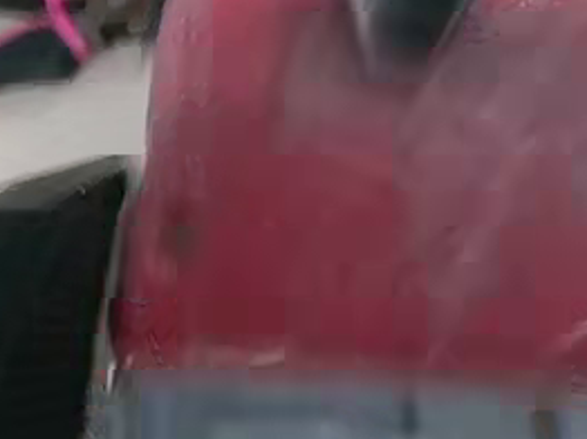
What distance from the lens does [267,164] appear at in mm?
83

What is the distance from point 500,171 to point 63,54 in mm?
228

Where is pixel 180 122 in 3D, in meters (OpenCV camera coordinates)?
(-0.011, -0.010, 0.085)

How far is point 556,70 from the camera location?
80 millimetres

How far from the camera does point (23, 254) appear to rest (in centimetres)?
7.3

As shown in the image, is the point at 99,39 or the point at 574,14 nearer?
the point at 574,14

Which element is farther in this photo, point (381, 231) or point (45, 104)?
point (45, 104)

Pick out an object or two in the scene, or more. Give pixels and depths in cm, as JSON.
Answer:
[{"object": "pink-handled pliers", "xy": [59, 7], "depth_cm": 28.5}, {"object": "tape measure", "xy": [435, 142], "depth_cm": 8.1}]

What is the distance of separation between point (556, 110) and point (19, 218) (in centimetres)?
4.9

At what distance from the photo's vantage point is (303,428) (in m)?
0.21

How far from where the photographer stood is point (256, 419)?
20.9 cm

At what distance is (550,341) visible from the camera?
3.22 inches

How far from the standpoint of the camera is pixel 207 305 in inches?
3.36

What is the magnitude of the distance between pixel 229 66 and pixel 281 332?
0.03 meters

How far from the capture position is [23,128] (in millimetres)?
282

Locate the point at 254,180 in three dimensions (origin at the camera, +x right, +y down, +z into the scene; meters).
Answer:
(-0.004, -0.004, 0.084)

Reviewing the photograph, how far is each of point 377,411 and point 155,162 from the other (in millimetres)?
132
